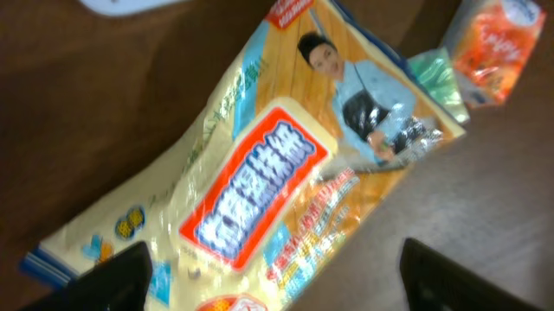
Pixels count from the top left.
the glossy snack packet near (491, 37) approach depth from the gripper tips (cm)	13
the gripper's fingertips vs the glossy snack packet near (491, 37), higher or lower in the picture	lower
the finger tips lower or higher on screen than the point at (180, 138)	lower
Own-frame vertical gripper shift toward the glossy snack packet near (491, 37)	up
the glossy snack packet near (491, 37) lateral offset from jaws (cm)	right by 14
